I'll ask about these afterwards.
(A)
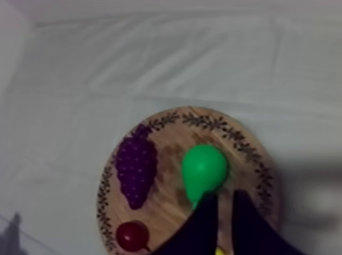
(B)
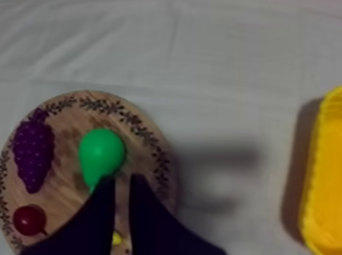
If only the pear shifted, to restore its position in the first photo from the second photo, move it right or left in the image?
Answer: right
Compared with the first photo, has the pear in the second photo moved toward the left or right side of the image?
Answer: left
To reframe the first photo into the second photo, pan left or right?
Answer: right
